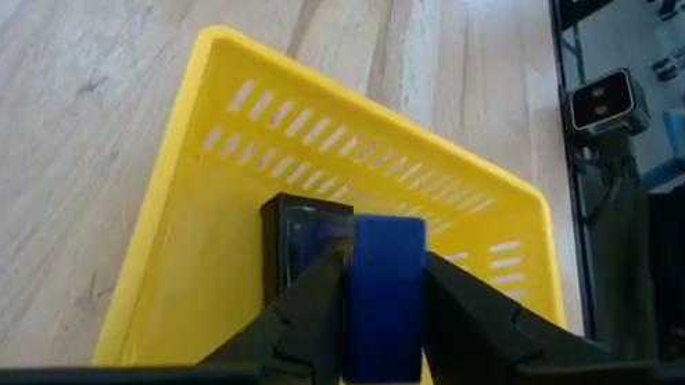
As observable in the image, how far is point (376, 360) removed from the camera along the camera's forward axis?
0.09 m

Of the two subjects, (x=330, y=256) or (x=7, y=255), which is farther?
(x=7, y=255)

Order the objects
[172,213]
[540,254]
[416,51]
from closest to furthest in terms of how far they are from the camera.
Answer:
[172,213] → [540,254] → [416,51]

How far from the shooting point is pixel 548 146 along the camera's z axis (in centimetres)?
35.2

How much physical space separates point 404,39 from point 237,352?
0.849 feet

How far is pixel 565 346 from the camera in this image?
62mm

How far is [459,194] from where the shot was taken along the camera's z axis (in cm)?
19.6

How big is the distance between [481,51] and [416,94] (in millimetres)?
103

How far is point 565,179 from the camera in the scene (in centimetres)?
35.0

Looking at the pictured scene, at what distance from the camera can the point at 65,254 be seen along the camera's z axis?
0.446 ft

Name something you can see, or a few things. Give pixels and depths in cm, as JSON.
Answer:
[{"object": "blue block", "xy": [383, 297], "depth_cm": 9.2}]

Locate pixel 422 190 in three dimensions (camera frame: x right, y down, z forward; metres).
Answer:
(0.034, -0.001, 0.192)

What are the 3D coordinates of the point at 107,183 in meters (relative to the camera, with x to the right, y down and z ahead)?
(-0.080, -0.003, 0.150)

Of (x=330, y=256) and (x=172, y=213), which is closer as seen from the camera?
(x=330, y=256)

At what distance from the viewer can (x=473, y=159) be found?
18.0 cm

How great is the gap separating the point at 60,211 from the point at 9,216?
0.01 metres

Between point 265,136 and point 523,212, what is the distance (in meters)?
0.11

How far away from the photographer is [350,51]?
0.818 feet
